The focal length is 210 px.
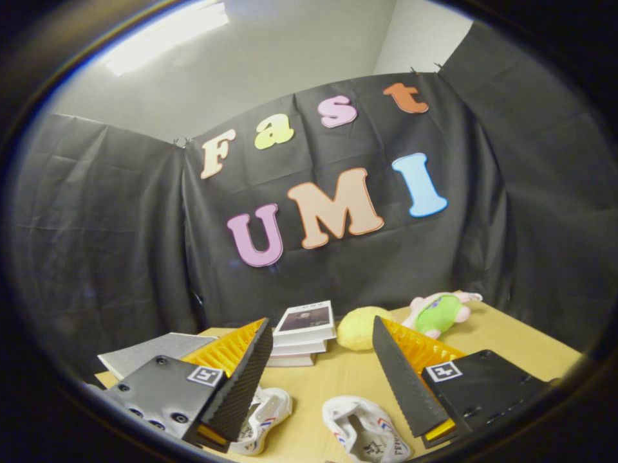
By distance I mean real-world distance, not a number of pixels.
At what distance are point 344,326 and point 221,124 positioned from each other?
1504mm

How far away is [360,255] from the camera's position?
0.868m

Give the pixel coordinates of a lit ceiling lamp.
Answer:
(165,31)

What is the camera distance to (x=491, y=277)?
0.594 m

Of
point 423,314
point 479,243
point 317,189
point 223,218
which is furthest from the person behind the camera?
point 223,218

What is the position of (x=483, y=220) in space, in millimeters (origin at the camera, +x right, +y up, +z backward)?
(713, 63, -649)

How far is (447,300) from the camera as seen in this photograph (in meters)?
0.382

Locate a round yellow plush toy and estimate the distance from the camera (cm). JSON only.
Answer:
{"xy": [358, 328], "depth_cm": 45.7}

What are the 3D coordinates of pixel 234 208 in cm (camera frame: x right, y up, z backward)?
(-40.2, 14.6, -107.6)

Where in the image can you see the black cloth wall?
(101, 245)

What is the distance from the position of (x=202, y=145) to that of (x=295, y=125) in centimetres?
69.7

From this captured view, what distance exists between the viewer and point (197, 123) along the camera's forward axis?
3.995ft

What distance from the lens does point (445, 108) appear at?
28.21 inches

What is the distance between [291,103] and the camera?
102.9cm

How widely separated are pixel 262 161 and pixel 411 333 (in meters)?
1.113

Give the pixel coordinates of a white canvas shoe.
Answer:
(266, 418)

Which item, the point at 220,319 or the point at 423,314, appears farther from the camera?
the point at 220,319

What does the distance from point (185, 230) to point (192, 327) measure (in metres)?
0.653

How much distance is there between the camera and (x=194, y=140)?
125.9 centimetres

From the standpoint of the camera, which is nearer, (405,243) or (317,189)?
(405,243)

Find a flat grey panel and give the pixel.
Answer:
[146,354]

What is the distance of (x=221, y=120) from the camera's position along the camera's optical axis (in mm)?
1199
